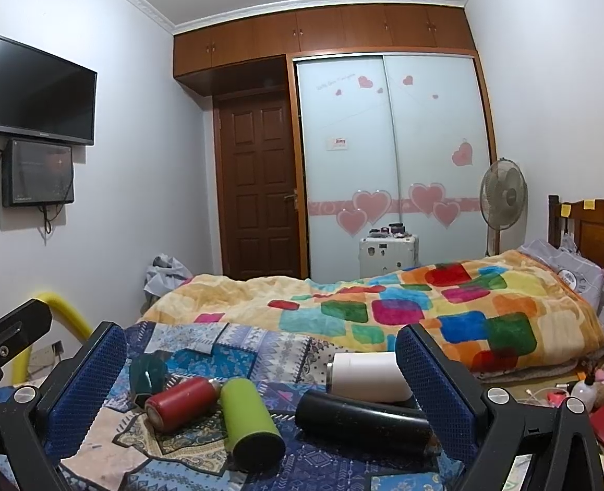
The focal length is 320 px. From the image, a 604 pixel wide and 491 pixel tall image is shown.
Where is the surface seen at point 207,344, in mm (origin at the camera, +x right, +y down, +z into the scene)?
(-237, 256, 774)

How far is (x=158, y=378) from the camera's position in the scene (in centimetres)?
47.7

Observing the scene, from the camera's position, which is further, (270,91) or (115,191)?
(270,91)

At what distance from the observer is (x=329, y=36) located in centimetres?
210.2

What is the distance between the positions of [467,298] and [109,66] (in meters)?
2.207

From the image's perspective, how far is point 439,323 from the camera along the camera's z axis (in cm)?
86.7

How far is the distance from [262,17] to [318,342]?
251.4 cm

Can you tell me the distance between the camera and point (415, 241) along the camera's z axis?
6.461 feet

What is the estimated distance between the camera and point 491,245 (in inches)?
77.75

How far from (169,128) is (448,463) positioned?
264.8cm

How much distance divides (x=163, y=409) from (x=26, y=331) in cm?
34.6

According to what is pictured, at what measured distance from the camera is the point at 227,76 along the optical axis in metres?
2.500

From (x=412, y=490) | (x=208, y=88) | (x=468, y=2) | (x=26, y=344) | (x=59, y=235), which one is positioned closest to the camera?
(x=26, y=344)

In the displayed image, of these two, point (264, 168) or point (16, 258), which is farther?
point (264, 168)

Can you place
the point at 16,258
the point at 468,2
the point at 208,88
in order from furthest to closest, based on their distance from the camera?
the point at 208,88 > the point at 468,2 > the point at 16,258

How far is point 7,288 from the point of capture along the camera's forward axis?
35.54 inches

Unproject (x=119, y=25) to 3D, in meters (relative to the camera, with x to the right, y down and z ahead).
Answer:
(-1.164, -1.481, 1.518)

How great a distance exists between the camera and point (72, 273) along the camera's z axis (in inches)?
51.60

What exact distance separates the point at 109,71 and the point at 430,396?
7.158ft

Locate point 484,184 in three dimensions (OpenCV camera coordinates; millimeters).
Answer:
(1068, -336, 1636)

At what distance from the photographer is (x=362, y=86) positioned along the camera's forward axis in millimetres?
2170

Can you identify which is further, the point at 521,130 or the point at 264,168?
the point at 264,168

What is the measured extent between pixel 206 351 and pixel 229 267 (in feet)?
7.990
